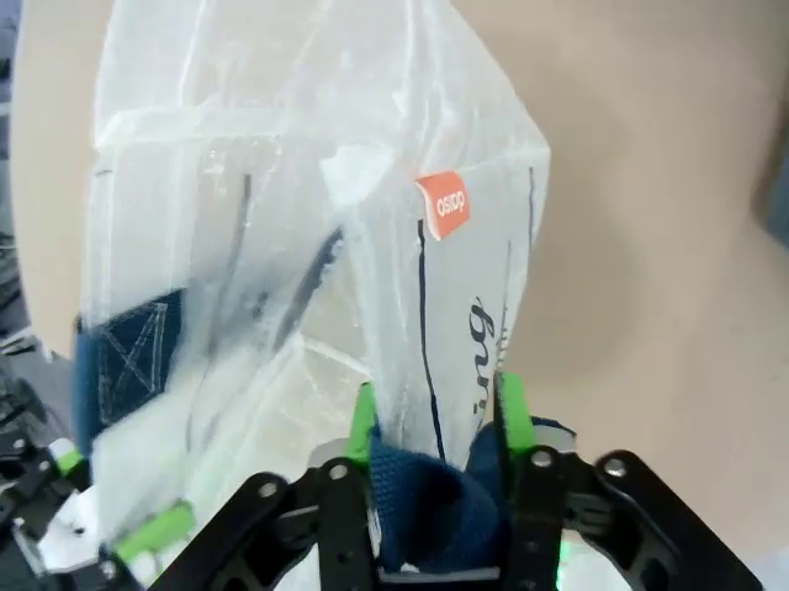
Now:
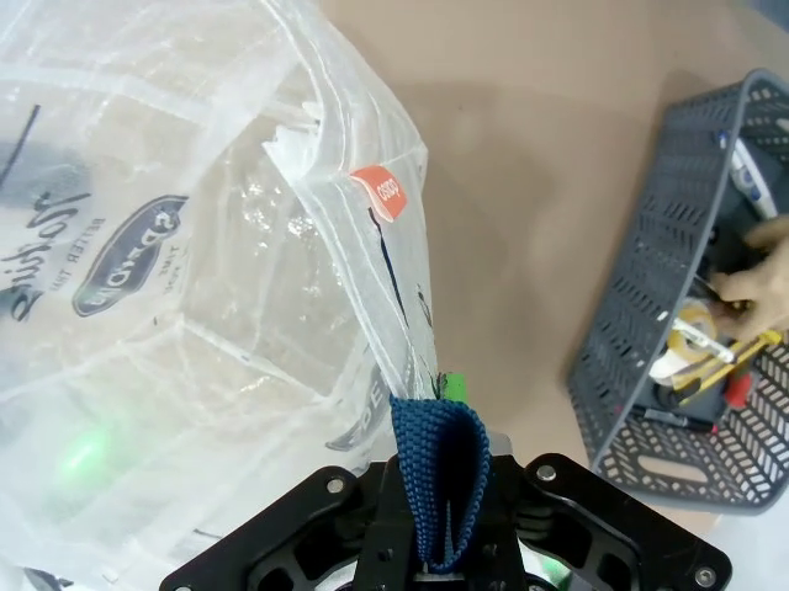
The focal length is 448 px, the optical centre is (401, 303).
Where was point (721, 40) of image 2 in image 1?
out of view
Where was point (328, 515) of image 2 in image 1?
on the gripper
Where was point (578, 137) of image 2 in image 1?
[702, 189]
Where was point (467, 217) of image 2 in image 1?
[593, 275]
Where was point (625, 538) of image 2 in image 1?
on the gripper
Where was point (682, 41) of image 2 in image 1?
out of view
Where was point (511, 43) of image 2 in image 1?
[634, 86]
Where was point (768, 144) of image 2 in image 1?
out of view
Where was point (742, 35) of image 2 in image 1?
out of view
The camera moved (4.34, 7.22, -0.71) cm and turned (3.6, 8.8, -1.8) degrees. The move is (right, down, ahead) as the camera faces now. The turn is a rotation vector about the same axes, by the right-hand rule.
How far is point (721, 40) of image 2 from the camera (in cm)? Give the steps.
In image 1: out of view, so can't triangulate
Depth by eye ≈ 28.3 cm
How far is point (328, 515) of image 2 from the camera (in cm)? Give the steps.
In image 1: it moves with the camera, so can't triangulate
Depth by eye ≈ 8.9 cm
